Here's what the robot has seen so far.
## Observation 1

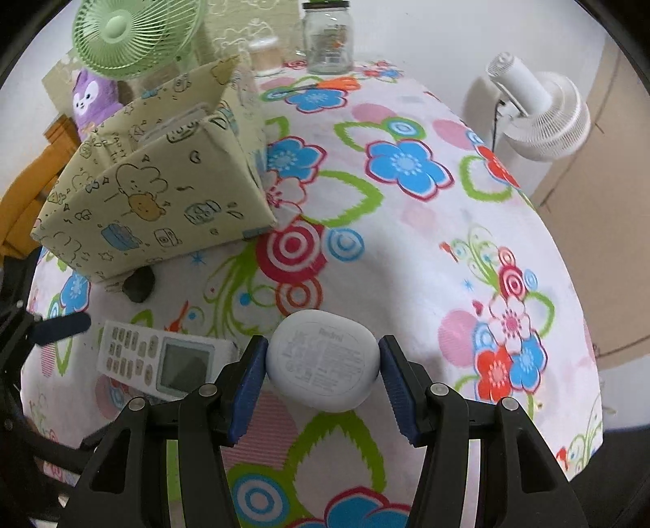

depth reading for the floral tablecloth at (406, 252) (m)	0.162
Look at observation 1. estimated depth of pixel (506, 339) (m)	0.131
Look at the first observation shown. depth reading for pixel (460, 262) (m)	0.156
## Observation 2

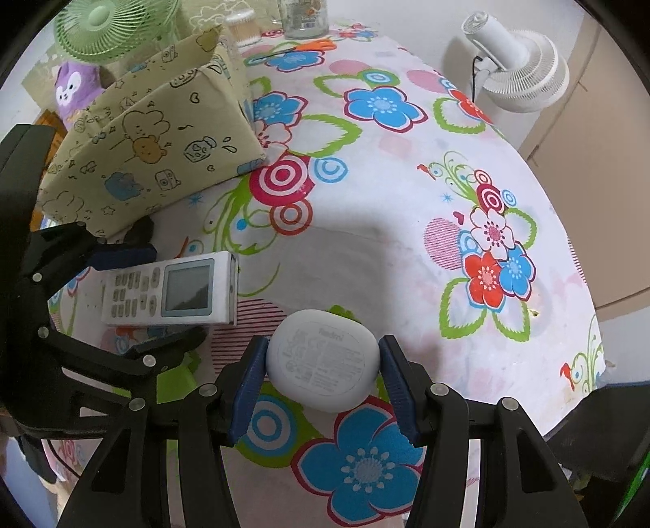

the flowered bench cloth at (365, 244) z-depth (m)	0.155
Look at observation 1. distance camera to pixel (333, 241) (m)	0.170
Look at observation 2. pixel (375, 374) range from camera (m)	0.099
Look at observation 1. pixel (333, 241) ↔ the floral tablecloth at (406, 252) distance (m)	0.050
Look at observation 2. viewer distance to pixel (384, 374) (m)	0.099
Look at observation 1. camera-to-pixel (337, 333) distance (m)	0.105
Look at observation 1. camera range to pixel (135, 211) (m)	0.115
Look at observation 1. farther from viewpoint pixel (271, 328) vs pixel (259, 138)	pixel (259, 138)
